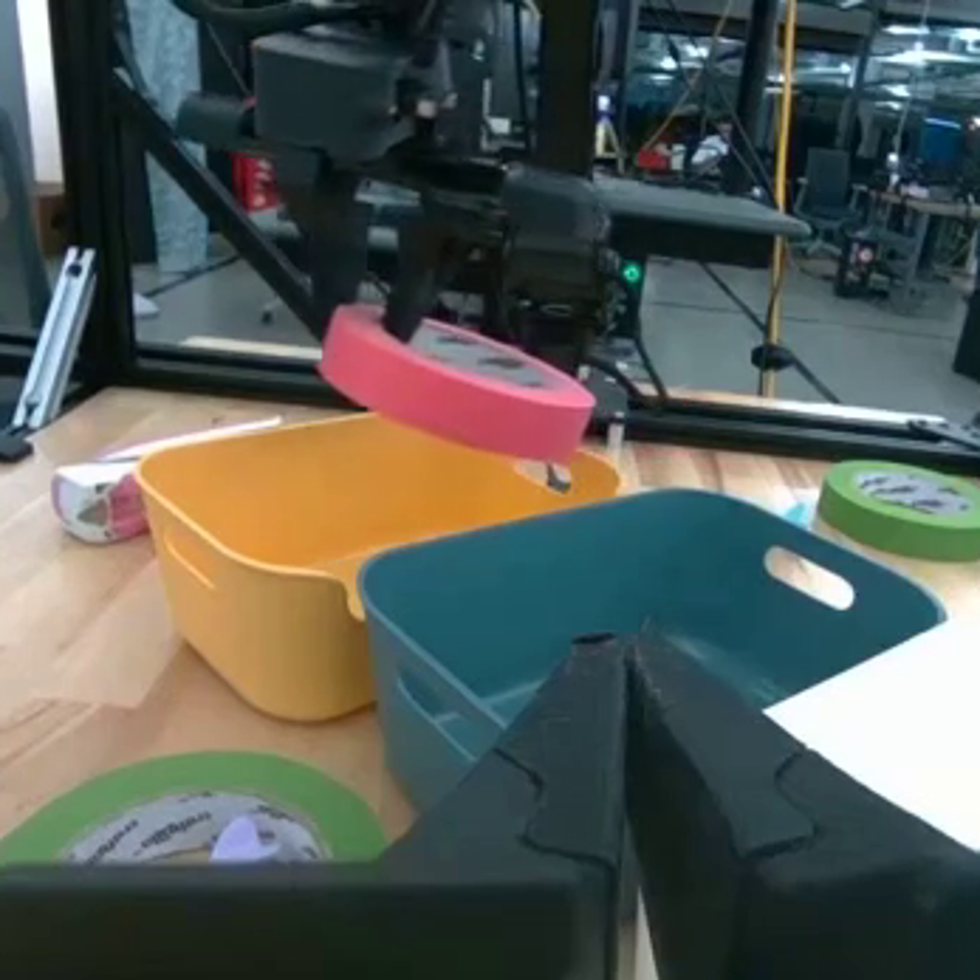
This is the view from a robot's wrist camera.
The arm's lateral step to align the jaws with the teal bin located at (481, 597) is 4 cm left.
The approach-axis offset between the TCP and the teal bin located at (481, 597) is 25 cm.
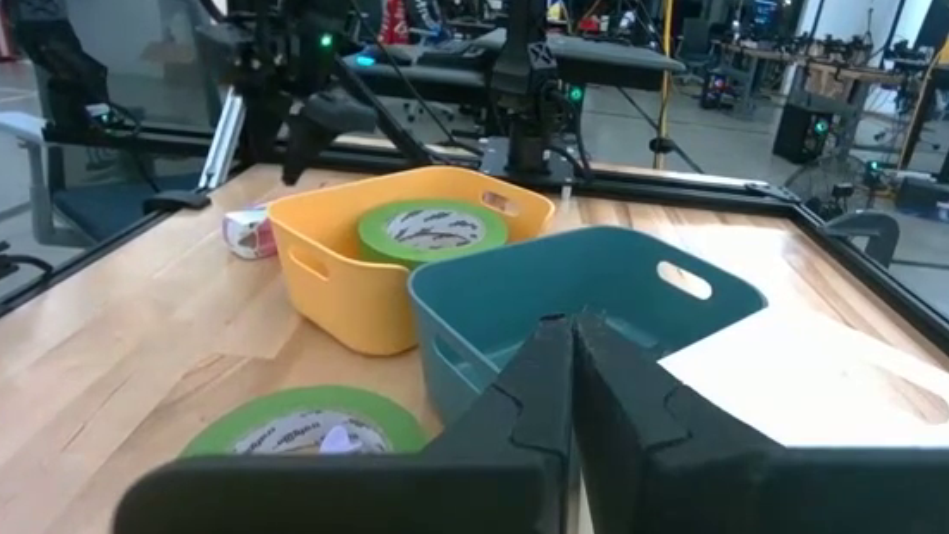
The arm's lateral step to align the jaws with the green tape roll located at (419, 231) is 9 cm left.
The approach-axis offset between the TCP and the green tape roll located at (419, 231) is 31 cm.
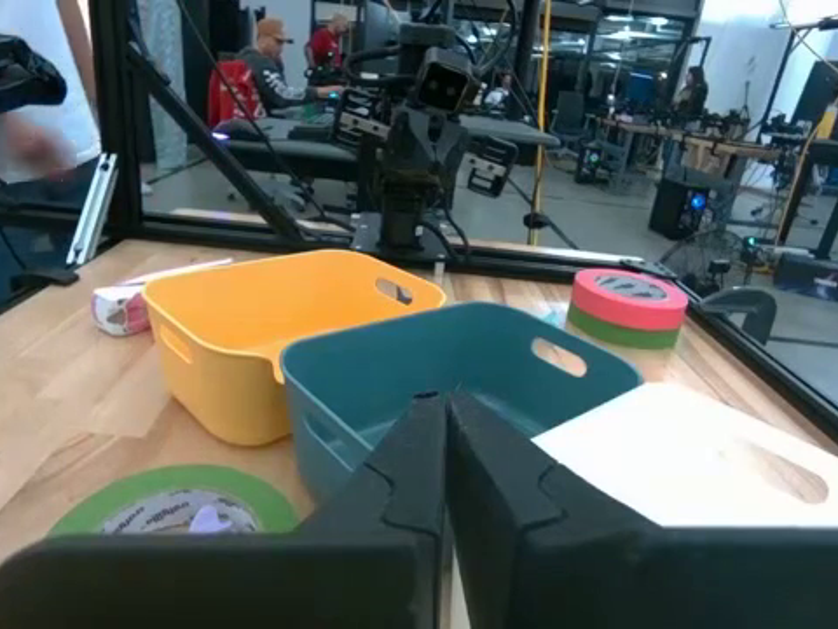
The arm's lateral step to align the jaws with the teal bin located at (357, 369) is 4 cm left.
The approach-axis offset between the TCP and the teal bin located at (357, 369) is 25 cm.
